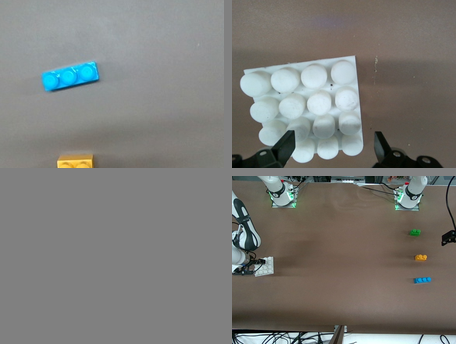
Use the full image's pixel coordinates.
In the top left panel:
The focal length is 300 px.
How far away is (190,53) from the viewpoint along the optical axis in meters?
0.559

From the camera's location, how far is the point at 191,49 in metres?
0.559

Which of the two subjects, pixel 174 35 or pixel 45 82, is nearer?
pixel 45 82

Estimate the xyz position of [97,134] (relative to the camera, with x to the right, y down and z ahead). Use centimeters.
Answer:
(-2.8, 9.4, 56.3)

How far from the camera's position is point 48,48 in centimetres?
55.3

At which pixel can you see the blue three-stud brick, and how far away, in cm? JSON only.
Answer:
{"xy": [69, 76], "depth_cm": 51.0}

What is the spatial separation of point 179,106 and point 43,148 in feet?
0.876

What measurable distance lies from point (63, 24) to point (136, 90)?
17.6cm

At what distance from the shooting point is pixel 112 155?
56.5 centimetres

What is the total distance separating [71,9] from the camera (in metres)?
0.551

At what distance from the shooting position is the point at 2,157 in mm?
561

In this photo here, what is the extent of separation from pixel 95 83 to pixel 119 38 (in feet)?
0.297

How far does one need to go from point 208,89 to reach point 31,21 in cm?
34.2

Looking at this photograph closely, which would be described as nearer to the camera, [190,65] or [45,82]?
[45,82]

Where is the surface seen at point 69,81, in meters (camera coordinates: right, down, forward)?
(-0.071, -0.003, 0.511)

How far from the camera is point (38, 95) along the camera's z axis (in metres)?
0.557

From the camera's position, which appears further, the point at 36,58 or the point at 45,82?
the point at 36,58

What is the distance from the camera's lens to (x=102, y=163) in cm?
56.5

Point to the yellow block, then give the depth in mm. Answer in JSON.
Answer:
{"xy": [74, 165], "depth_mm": 527}
